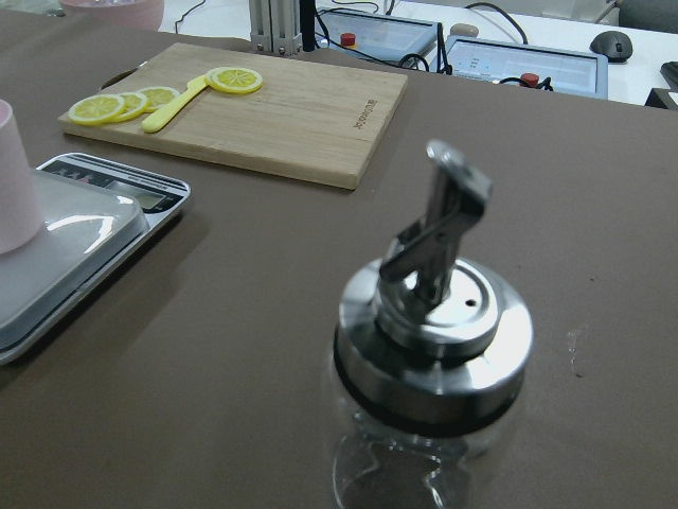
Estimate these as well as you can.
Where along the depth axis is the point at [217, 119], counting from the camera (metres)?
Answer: around 0.516 m
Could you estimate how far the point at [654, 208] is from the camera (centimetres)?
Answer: around 44.3 cm
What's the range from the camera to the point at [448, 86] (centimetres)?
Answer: around 62.6 cm
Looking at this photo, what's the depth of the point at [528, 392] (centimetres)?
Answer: around 30.0 cm
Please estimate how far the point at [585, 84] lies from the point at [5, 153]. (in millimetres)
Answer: around 832 mm
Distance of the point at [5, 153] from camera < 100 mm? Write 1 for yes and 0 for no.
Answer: 0
